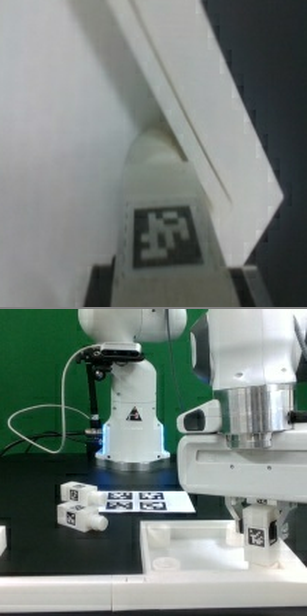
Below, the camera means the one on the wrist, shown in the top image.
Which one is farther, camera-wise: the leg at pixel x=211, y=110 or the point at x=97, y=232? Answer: the point at x=97, y=232
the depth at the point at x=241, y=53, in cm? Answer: 13.4 centimetres
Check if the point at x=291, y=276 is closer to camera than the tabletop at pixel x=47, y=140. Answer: no
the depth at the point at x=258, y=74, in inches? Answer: 5.4 inches
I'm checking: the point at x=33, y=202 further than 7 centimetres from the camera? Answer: yes
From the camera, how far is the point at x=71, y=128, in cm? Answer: 12.5 centimetres
